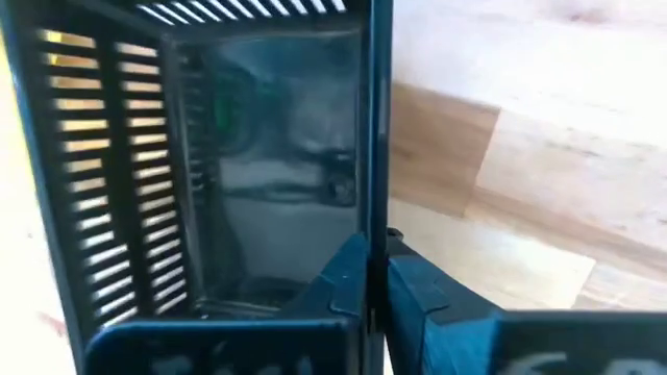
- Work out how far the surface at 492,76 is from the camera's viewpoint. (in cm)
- 11.9 cm.
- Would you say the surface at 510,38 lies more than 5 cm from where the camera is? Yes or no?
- Yes
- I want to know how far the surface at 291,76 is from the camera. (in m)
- 0.131 m, roughly.
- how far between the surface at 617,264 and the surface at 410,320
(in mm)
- Looks like 102 mm.
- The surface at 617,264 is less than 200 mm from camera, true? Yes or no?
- Yes
